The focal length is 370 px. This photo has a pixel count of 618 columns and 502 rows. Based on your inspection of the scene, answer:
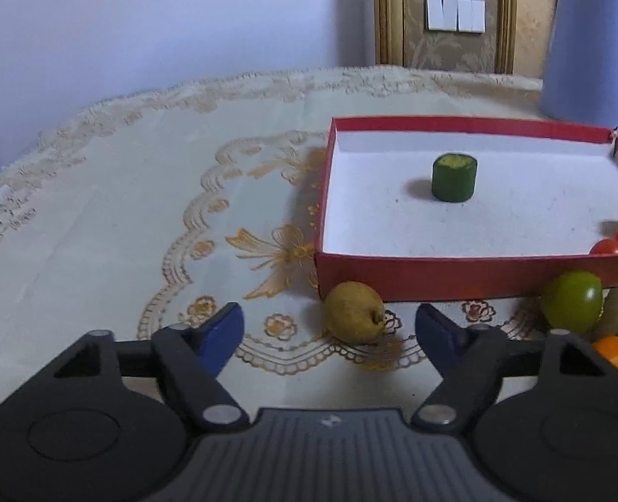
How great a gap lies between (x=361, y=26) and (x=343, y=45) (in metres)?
0.071

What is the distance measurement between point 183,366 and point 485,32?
1.035 metres

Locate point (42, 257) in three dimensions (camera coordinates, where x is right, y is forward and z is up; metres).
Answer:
(-0.221, 0.247, -0.010)

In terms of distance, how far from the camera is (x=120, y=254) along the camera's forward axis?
9.56 inches

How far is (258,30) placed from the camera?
798mm

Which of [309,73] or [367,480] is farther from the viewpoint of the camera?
[309,73]

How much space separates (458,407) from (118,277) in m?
0.225

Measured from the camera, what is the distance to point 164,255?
0.239 metres

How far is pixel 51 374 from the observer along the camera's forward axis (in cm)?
6.9

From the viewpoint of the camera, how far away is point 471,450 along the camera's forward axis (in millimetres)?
53

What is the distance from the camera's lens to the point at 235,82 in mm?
588

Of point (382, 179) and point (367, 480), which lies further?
point (382, 179)

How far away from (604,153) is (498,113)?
6.07 inches

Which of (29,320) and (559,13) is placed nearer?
(29,320)

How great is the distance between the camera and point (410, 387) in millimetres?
154

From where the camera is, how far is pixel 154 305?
8.02 inches

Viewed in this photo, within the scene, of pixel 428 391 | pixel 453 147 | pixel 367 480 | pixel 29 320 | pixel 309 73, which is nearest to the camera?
pixel 367 480

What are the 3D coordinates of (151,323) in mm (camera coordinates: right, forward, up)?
(-89, 193, -42)

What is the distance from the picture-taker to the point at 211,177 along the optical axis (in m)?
0.318

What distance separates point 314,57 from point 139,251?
0.808 metres

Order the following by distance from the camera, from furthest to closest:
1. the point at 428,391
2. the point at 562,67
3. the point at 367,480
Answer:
the point at 562,67 > the point at 428,391 > the point at 367,480

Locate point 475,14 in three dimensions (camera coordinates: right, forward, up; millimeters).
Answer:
(422, 728, 602)

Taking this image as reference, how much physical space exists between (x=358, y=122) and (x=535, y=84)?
18.07 inches
